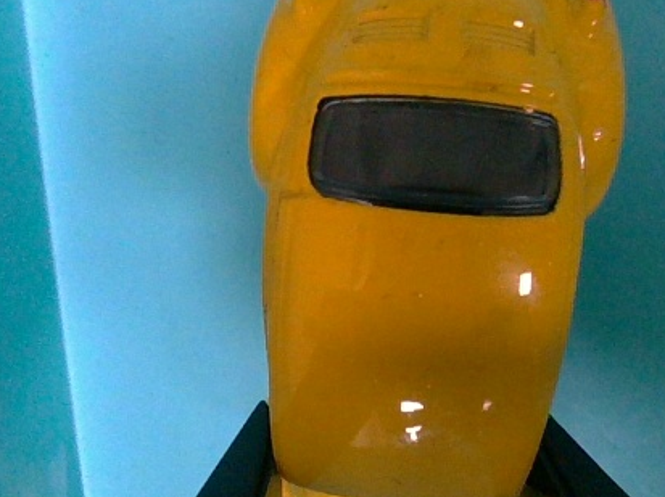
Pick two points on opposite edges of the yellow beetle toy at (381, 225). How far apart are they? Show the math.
Real size ≈ 3.5 cm
Edges: (267, 215), (582, 245)
Size in pixels = √((582 − 267)² + (245 − 215)²) = 316 px
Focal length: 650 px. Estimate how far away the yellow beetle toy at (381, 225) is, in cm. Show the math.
Distance = focal length × real size ÷ size in pixels = 650 × 3.5 ÷ 316 = 7.2 cm
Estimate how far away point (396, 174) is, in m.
0.068
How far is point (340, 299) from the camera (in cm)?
7.0
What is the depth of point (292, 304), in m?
0.072
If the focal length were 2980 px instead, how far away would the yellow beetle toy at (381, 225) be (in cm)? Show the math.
Distance = focal length × real size ÷ size in pixels = 2980 × 3.5 ÷ 316 = 33.0 cm
